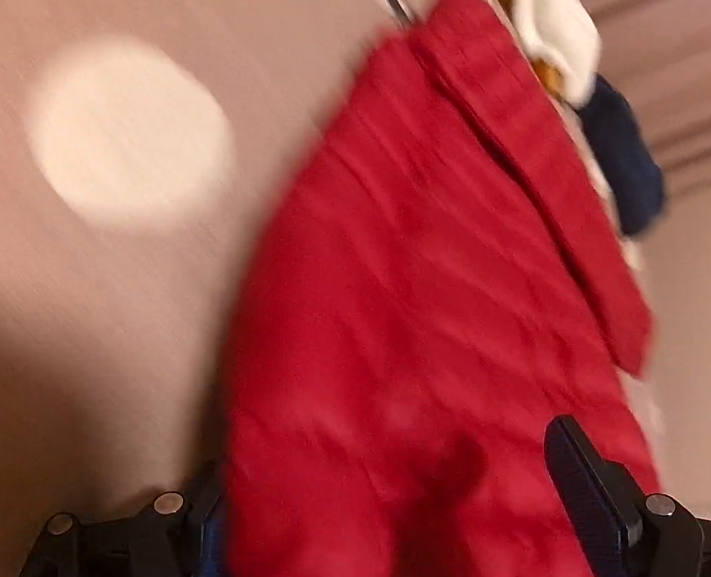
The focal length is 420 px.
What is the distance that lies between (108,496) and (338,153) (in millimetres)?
145

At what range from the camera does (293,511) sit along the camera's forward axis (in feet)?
0.272

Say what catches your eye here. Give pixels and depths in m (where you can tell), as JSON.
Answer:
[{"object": "large red garment", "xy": [423, 320]}, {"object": "dark blue garment", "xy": [628, 157], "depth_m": 0.624}]

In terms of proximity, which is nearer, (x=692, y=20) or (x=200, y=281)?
(x=200, y=281)

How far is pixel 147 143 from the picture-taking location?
0.120 m

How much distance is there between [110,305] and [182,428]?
38 millimetres

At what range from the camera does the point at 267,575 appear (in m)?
0.070

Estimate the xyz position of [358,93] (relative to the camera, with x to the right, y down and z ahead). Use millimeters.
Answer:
(-1, -100, 201)

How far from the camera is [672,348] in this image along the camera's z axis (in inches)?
40.24

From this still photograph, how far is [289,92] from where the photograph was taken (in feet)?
0.583

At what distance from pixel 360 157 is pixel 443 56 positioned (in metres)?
0.148

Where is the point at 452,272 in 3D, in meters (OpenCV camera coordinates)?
(0.042, -0.007, 0.180)

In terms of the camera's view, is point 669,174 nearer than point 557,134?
No

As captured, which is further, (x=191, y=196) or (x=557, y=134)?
(x=557, y=134)

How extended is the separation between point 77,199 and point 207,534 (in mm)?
93

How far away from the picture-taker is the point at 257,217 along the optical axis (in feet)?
0.483

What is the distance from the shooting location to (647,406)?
1.852ft

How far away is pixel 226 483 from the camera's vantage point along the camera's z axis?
8.5cm
